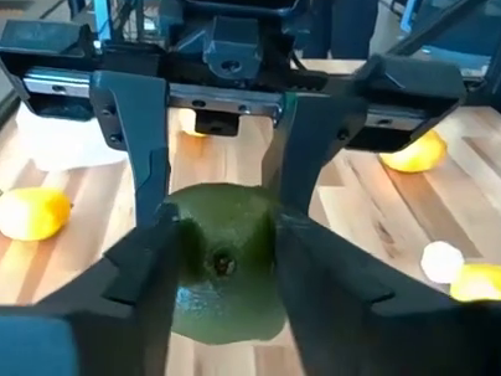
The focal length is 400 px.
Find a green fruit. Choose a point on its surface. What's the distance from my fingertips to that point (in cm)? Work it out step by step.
Where the fingertips would meet: pixel (230, 226), depth ≈ 11.0 cm
Green fruit: pixel (228, 307), depth ≈ 10.2 cm
Ahead = object depth − fingertip depth = 10.2 − 11.0 = -0.8 cm
Right of the fingertips ≈ -0.1 cm
Down from the fingertips ≈ 1.9 cm
Straight-line distance = √(ahead² + right² + down²) = √((-0.8)² + (-0.1)² + 1.9²) = 2.1 cm
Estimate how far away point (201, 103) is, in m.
0.170
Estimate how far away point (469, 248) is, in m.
0.374
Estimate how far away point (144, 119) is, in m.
0.148
